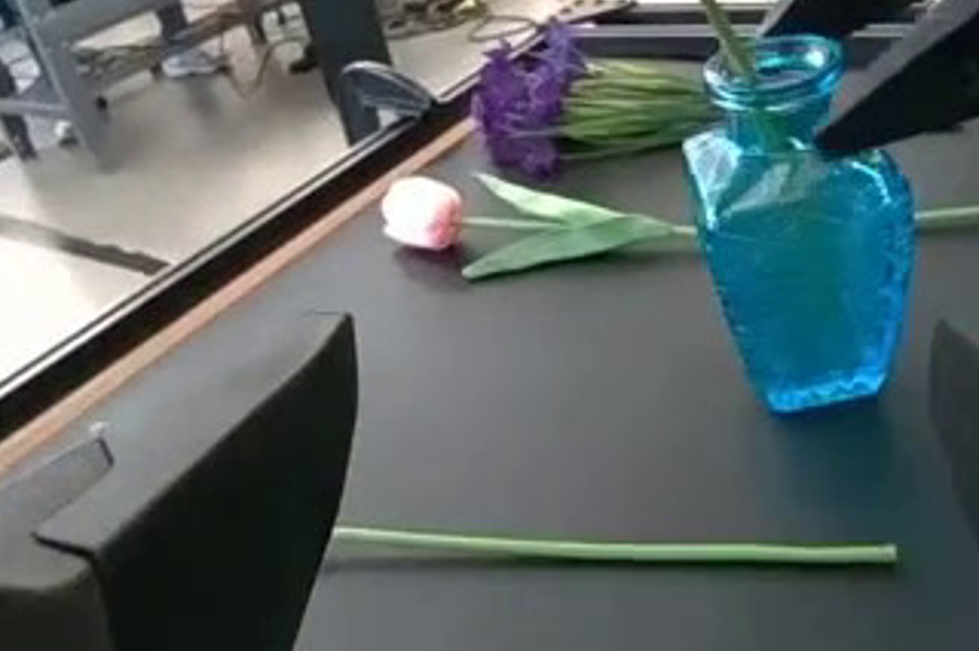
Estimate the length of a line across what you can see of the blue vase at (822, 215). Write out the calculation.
Actual size ≈ 6.8 cm
Endpoints: (704, 255), (910, 187)
Apparent size = √((910 − 704)² + (255 − 187)²) = 217 px
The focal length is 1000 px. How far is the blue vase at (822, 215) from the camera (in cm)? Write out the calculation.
Distance from the camera = focal length × actual size / apparent size = 1000 × 6.8 / 217 = 31.3 cm
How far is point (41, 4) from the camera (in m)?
3.427
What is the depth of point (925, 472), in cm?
32.2
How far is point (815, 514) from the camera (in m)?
0.317
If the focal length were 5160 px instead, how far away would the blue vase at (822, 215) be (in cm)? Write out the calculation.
Distance from the camera = focal length × actual size / apparent size = 5160 × 6.8 / 217 = 161.7 cm
